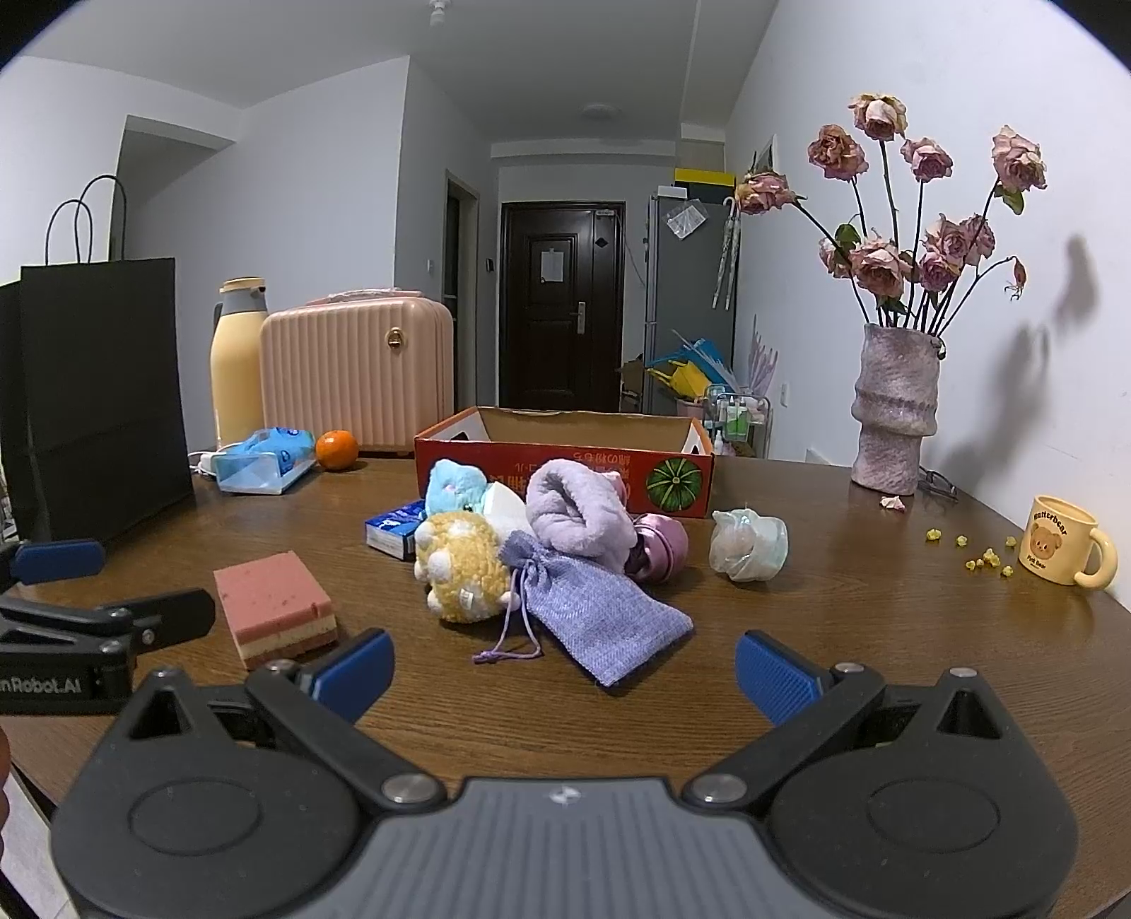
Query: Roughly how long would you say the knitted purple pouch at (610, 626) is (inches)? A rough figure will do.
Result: 5 inches.
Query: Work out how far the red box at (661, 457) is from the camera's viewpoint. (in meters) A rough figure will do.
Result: 0.54 meters.
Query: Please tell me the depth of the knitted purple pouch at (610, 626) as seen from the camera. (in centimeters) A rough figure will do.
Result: 32 centimeters.
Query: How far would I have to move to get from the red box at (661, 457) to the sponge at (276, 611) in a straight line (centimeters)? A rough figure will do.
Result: 39 centimeters.
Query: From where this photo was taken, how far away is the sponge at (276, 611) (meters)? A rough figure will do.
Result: 0.30 meters.
